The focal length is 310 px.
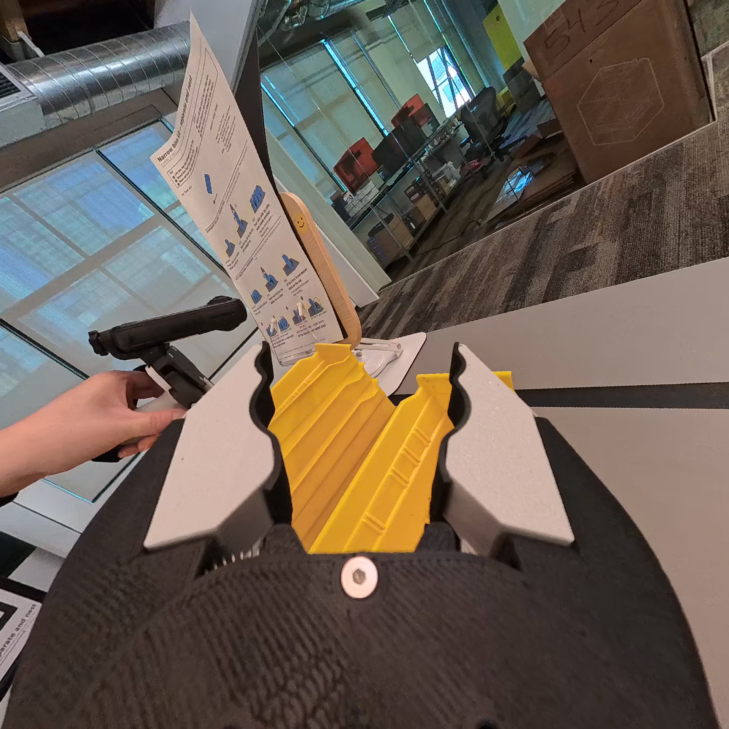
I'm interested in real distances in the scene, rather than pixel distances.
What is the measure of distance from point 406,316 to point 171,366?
8.412 ft

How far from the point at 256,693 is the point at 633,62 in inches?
105.64

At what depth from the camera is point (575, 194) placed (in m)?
2.148

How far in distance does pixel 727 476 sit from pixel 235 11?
365.1 cm

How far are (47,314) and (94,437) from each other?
3187mm

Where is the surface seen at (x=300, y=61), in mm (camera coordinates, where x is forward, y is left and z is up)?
(4088, 860, 4052)

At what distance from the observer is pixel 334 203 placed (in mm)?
3676

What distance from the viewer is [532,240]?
2135 mm

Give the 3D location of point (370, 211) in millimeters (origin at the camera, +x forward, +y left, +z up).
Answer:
(3893, -70, 1945)

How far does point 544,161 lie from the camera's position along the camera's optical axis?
254.9 centimetres

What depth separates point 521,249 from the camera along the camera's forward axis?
2147mm

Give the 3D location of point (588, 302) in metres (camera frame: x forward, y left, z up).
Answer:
(0.372, -0.272, 0.076)

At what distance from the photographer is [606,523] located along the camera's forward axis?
6.2 cm

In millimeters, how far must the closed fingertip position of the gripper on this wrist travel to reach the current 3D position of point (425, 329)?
2198

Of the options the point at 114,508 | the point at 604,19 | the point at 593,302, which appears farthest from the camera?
the point at 604,19

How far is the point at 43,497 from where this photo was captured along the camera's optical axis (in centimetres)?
225.0

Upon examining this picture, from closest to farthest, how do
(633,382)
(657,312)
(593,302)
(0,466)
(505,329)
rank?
(0,466), (633,382), (657,312), (593,302), (505,329)

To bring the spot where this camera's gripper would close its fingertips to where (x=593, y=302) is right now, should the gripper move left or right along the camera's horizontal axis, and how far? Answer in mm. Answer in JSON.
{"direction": "right", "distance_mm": 276}

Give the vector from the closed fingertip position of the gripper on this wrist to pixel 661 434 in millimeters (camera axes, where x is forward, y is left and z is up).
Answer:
(78, -227, -66)

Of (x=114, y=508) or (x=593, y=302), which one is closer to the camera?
(x=114, y=508)

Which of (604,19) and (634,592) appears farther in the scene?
(604,19)

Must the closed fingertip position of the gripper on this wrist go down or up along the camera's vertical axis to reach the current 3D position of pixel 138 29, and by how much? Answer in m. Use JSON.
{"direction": "up", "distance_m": 2.901}

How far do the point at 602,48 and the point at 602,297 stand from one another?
226.9 centimetres

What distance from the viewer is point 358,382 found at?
37.2 centimetres

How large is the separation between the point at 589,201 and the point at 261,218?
92.25 inches

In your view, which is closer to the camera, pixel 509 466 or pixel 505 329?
pixel 509 466

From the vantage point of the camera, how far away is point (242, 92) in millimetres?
410
